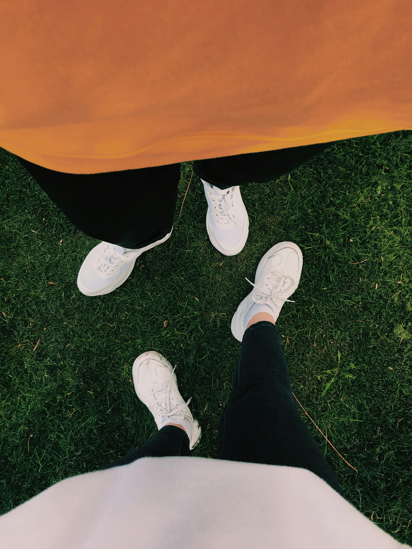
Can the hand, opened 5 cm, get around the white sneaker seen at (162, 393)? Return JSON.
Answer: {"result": false}
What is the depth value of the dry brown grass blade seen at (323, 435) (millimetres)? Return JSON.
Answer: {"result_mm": 894}
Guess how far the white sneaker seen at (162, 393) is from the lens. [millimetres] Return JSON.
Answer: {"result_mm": 858}
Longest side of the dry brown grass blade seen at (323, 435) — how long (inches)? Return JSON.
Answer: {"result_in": 10.2}
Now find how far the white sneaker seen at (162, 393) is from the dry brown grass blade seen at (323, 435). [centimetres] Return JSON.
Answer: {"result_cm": 42.6}
